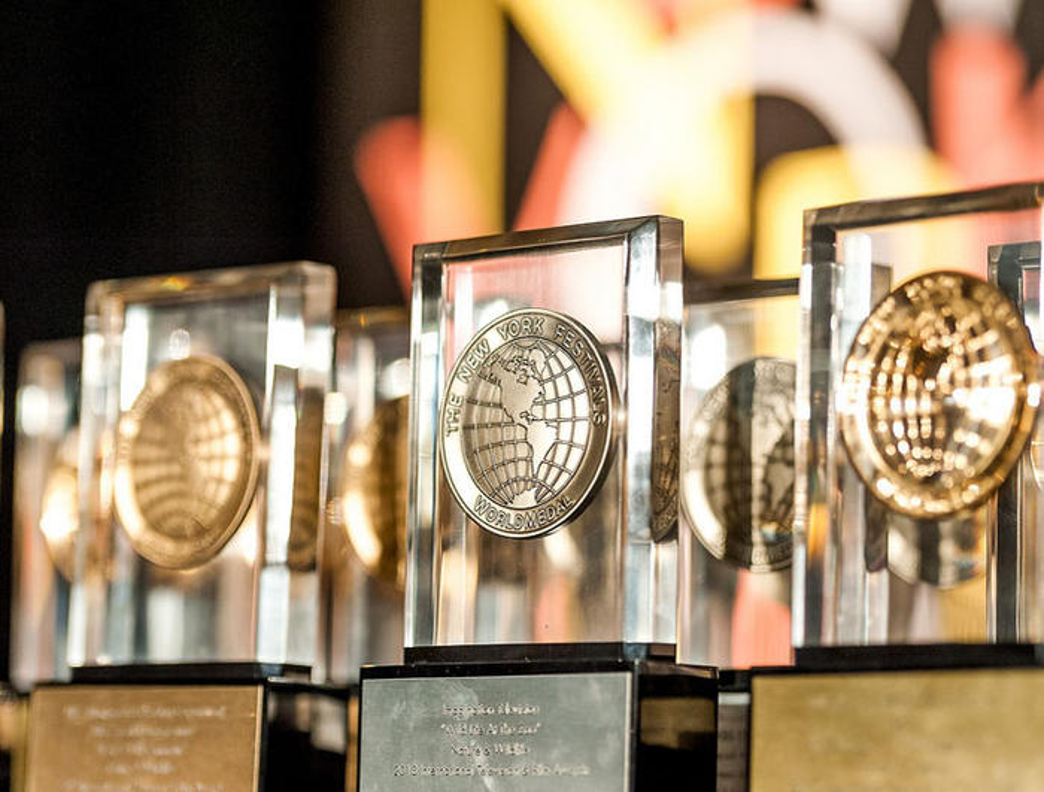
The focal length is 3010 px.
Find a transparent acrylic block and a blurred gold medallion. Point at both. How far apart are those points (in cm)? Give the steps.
Transparent acrylic block: pixel (546, 437), depth ≈ 88.6 cm
Blurred gold medallion: pixel (940, 394), depth ≈ 83.8 cm
Gap across the image ≈ 11.0 cm
Depth gap = 88.6 - 83.8 = 4.8 cm
Straight-line distance = √(gap across the image² + depth gap²) = √(11.0² + 4.8²) = 12.0 cm
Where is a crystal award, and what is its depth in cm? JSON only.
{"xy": [43, 512], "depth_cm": 110.4}
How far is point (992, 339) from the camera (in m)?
0.830
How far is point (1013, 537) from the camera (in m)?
0.829
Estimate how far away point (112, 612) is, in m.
0.995
